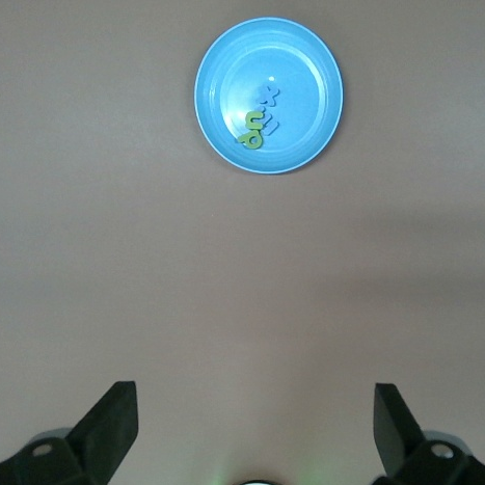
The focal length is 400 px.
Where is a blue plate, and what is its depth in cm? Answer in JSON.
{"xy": [269, 80], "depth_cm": 55.0}
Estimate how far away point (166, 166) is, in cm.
58.3
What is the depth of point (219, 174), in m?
0.583
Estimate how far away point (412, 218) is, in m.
0.587
